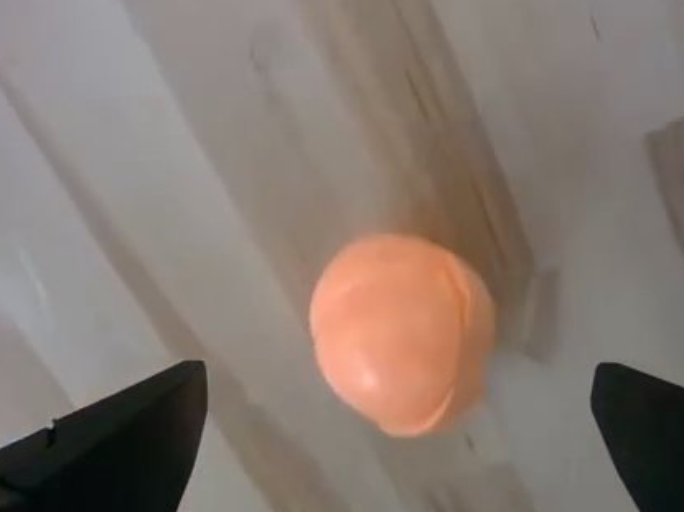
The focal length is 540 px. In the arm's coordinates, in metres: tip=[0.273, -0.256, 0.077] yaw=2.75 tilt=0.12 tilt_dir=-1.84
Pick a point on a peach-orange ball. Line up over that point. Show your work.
Peach-orange ball: at (402, 333)
Where the gripper would land: (394, 332)
Error right in the picture ≈ 0.002 m
Error up in the picture ≈ 0.000 m
Picture right, in the arm's axes = (cos(yaw), sin(yaw)) = (cos(2.75), sin(2.75)) = (-0.924, 0.382)
Picture up, in the arm's axes = (-sin(yaw), cos(yaw)) = (-0.382, -0.924)
Move = error right × picture right + error up × picture up = 0.002 × (-0.924, 0.382) + 0.000 × (-0.382, -0.924) = (-0.002, 0.001) m
Target = tip + move = (0.273, -0.256) + (-0.002, 0.001) = (0.271, -0.255) m
Distance to move = √((-0.002)² + 0.001²) = 0.002 m
Lined up before moving (within 0.02 m)? 0.002 < 0.02, so yes
